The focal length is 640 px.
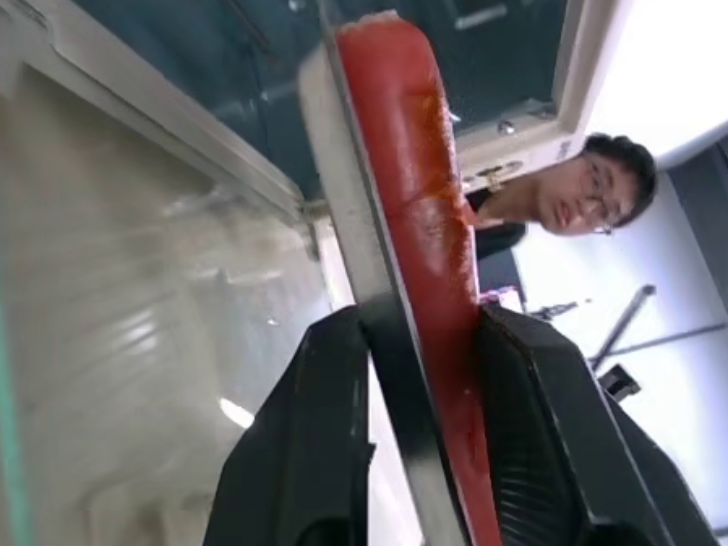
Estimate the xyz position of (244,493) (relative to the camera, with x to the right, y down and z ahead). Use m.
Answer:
(-0.012, 0.022, 0.064)

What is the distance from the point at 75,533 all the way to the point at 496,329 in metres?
0.122

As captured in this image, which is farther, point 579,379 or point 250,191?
point 250,191

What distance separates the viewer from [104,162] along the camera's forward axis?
196 millimetres

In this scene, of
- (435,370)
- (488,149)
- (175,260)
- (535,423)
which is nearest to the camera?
(535,423)

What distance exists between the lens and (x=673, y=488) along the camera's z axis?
0.062 meters

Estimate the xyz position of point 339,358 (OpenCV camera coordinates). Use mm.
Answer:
(-3, 10, 78)

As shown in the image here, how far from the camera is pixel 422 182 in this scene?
0.097 meters

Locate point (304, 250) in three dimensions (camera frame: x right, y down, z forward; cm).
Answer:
(-3.1, -1.2, 33.5)

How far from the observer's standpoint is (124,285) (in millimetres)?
192

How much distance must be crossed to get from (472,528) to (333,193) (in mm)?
54

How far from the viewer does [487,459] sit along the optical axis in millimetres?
95

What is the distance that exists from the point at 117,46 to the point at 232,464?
18.2 centimetres

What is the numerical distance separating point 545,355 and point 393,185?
1.40 inches

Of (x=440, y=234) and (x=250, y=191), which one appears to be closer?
(x=440, y=234)

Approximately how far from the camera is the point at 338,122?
9.2cm

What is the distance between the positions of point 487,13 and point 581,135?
0.273 ft

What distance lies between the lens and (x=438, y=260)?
0.315ft

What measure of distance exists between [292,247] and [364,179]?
232 millimetres

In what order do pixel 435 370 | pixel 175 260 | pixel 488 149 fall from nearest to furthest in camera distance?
pixel 435 370, pixel 175 260, pixel 488 149

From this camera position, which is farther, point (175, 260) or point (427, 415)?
point (175, 260)

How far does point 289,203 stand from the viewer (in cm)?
32.8

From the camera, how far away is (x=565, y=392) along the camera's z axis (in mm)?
69
